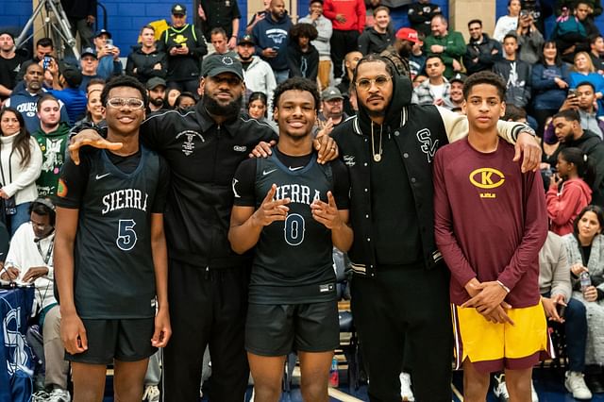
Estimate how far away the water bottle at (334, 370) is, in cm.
671.1
